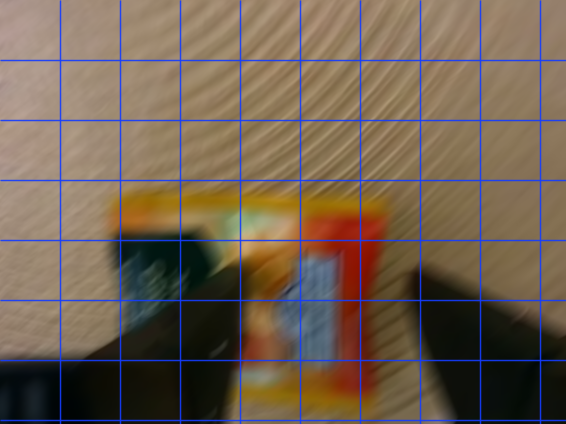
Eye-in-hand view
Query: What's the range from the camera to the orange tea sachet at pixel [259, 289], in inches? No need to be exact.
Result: 4
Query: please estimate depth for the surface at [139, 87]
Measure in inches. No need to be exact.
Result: 4
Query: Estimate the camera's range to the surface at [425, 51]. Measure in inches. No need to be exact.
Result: 4
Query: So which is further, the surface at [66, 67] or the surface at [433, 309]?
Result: surface at [66, 67]
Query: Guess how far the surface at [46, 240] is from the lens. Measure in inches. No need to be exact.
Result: 5
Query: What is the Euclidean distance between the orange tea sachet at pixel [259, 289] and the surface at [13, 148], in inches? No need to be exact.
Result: 3
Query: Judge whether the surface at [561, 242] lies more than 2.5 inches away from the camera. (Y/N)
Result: Y
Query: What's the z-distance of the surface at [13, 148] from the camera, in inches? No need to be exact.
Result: 5
